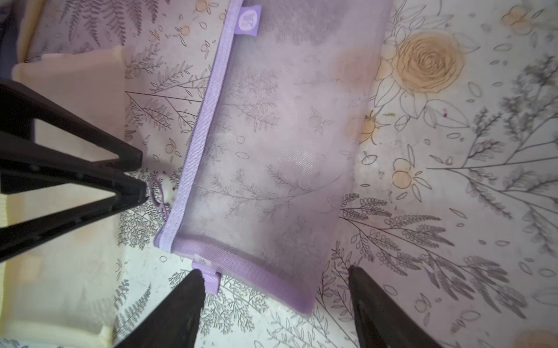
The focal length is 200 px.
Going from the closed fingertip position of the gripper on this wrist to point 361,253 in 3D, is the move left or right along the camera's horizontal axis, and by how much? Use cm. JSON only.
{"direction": "right", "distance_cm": 5.3}

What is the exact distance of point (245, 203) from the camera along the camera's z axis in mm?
143

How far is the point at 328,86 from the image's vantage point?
138mm

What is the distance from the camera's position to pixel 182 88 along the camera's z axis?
164 mm

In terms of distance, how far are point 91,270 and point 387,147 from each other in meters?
0.249

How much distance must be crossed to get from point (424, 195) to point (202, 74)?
180mm

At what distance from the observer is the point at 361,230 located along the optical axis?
12.4 cm

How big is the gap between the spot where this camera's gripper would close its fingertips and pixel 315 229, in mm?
46

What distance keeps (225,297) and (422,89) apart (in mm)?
185

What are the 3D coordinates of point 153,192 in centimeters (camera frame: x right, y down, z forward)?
(-10.0, 1.7, 16.0)

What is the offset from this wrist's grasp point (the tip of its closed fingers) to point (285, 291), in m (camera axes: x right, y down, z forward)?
(0.006, 0.023, 0.032)

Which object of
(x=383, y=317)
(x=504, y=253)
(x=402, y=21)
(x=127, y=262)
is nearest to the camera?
(x=383, y=317)

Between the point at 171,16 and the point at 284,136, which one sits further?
the point at 171,16

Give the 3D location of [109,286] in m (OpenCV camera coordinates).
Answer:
(-0.136, 0.088, 0.160)

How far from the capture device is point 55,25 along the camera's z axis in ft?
0.687

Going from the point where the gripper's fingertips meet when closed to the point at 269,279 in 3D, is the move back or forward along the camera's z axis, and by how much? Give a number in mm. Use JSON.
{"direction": "forward", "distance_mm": 33}

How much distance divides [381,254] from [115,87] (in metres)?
0.253

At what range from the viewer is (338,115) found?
0.441 feet

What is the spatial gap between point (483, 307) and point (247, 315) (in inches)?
5.41

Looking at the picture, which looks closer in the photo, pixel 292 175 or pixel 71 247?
pixel 292 175

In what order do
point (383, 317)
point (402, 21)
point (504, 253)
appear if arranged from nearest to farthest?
point (383, 317), point (504, 253), point (402, 21)

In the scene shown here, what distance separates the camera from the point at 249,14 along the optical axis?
0.150 meters

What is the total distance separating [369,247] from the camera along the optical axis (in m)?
0.122

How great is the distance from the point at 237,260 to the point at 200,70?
0.470 ft

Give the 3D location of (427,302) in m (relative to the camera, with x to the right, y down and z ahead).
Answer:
(0.088, 0.071, 0.113)

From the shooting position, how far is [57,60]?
0.202m
